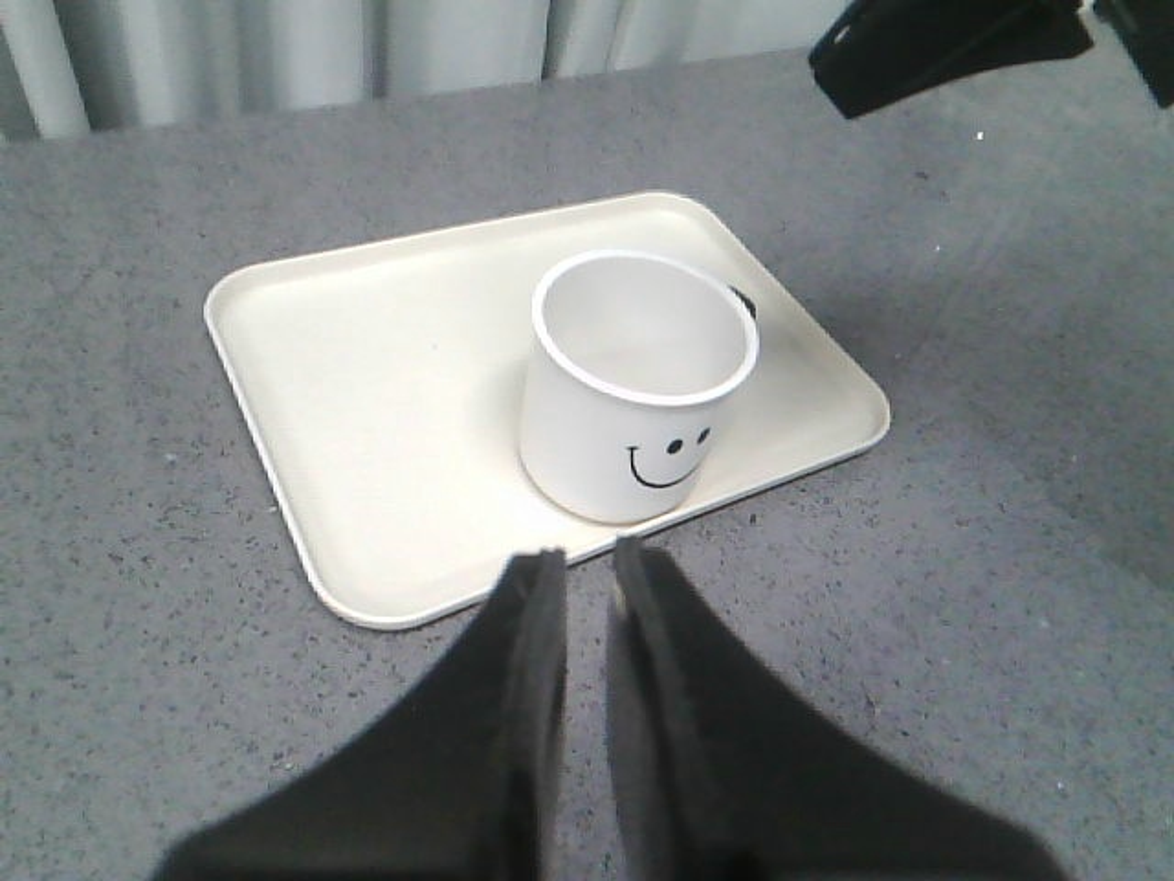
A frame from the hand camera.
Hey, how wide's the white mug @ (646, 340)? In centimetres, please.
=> 8.1 cm wide.
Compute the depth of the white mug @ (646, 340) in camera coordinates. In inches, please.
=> About 16.5 in.
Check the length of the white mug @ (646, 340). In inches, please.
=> Approximately 4.6 in.
